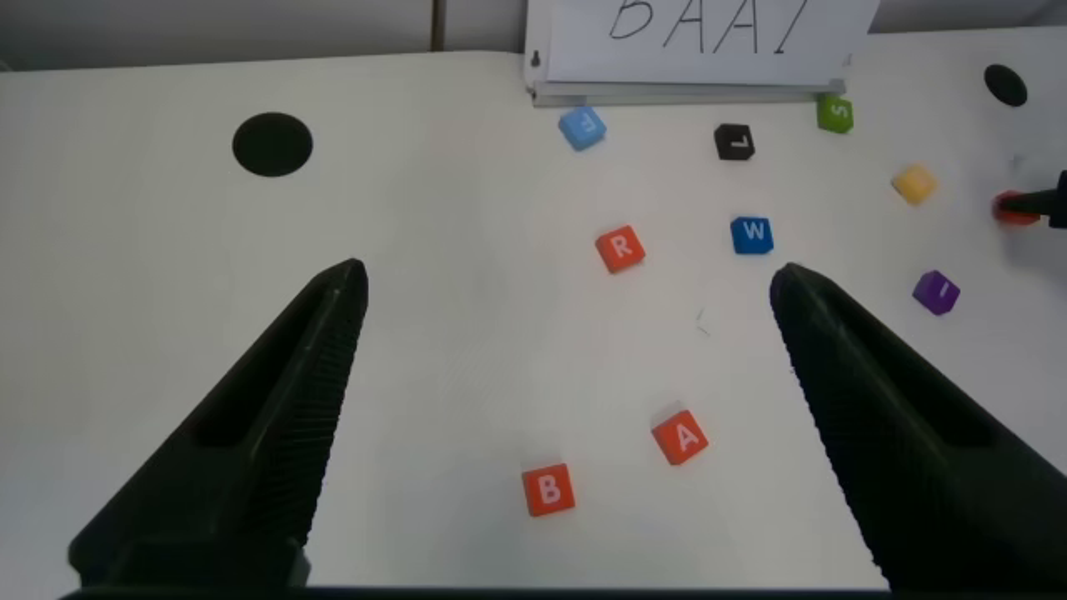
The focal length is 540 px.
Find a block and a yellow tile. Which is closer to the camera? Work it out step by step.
Block: pixel (546, 482), depth ≈ 36.5 cm
Yellow tile: pixel (917, 184), depth ≈ 52.5 cm
Compare the depths: 36.5 < 52.5
Closer to the camera: block
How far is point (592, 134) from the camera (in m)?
0.463
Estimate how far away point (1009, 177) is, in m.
0.579
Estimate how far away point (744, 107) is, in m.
0.529
